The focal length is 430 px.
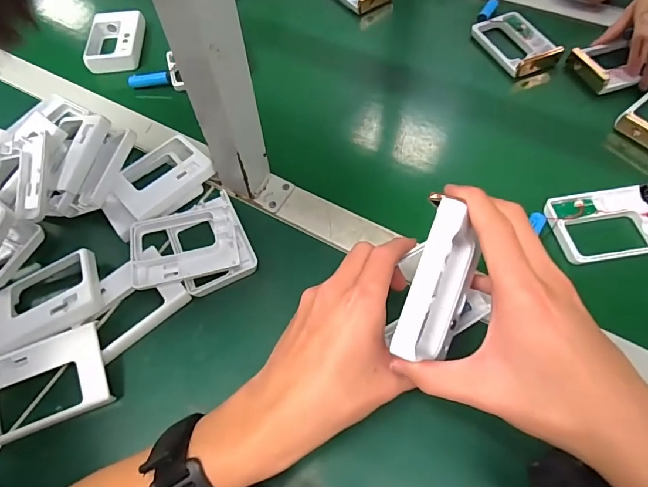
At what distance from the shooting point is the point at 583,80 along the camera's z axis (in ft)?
1.68

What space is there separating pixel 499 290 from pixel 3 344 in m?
0.39

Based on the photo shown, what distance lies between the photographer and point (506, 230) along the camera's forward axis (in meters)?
0.24

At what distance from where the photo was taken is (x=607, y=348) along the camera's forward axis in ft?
0.78

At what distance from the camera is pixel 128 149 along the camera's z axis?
1.425ft

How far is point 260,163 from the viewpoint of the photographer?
0.42 meters

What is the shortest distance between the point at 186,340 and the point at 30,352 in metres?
0.12

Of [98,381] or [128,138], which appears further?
[128,138]

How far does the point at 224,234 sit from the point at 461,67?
0.49 metres

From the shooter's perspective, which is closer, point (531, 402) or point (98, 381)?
point (531, 402)

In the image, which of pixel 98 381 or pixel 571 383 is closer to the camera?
pixel 571 383

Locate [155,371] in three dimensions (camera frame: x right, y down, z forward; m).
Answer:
(-0.140, 0.104, 0.363)

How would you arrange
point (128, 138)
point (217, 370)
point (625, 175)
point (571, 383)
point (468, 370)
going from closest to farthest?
1. point (571, 383)
2. point (468, 370)
3. point (217, 370)
4. point (128, 138)
5. point (625, 175)

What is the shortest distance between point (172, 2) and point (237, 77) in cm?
8.0

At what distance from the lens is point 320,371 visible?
25.9cm

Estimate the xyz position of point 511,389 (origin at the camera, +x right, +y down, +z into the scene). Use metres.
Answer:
(0.093, 0.072, 0.231)

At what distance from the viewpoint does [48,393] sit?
35.5 cm

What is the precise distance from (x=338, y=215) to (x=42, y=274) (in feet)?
0.94

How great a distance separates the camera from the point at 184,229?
425 millimetres

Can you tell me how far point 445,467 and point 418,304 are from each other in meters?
0.15

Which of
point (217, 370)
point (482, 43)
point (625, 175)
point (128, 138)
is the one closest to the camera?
point (217, 370)

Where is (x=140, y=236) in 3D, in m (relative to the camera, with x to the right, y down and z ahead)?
(-0.172, -0.007, 0.397)

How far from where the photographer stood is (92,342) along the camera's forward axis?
353 mm
